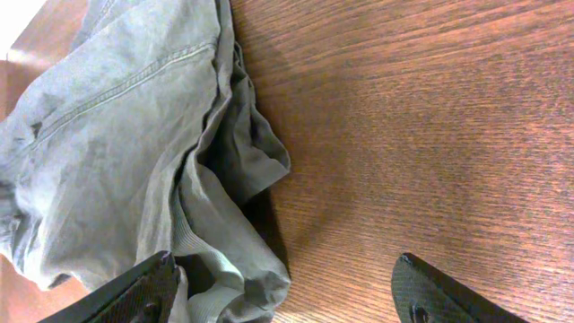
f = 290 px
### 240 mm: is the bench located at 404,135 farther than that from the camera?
No

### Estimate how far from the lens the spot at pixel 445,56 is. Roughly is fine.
12 cm

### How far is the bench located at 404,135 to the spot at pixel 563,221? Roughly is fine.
6 cm

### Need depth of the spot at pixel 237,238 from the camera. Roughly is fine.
16 cm

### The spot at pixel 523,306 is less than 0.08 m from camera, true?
No

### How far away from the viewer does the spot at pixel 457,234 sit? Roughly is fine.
11 cm

